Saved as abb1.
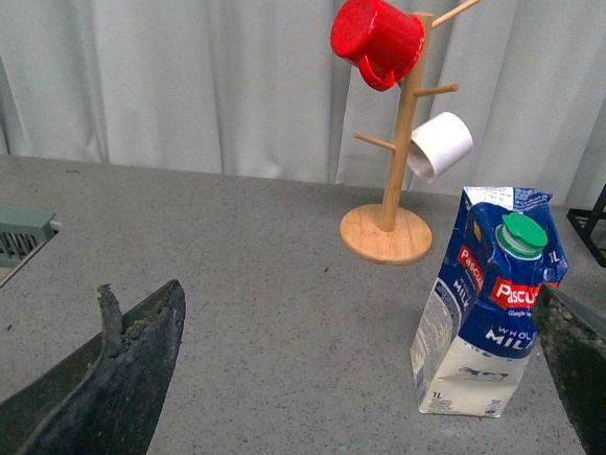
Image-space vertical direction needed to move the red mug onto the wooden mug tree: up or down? down
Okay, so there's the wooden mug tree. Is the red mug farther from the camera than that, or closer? closer
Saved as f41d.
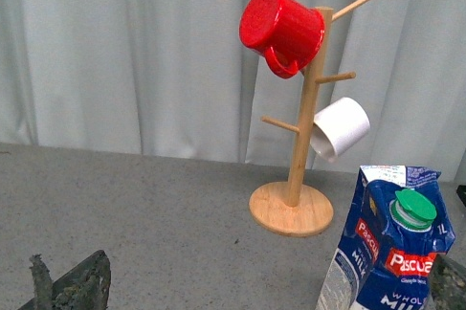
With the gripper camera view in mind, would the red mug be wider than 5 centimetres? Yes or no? yes
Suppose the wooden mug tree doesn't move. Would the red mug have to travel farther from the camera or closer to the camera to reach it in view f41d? farther
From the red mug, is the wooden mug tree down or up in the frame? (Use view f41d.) down
